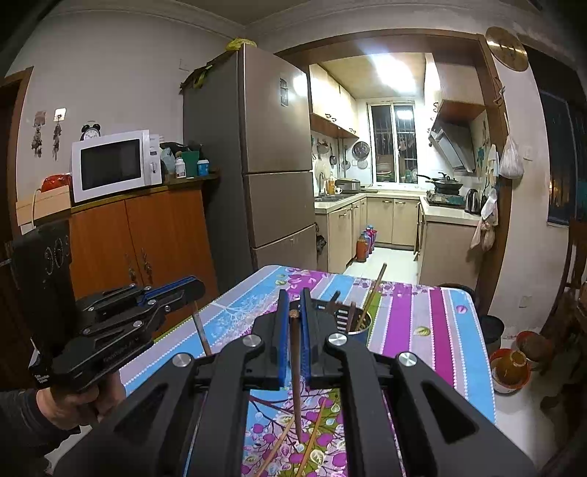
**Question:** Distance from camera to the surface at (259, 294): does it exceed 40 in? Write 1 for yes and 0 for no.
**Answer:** 0

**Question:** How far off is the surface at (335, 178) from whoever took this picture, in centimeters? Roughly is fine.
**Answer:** roughly 333 cm

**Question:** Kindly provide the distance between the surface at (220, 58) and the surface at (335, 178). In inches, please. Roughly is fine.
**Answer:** roughly 105 in

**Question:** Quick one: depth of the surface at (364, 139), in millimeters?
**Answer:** roughly 3196 mm

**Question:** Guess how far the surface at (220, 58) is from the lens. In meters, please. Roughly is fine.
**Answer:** roughly 0.86 m

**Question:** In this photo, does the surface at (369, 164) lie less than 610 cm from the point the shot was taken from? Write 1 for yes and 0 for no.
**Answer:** 1

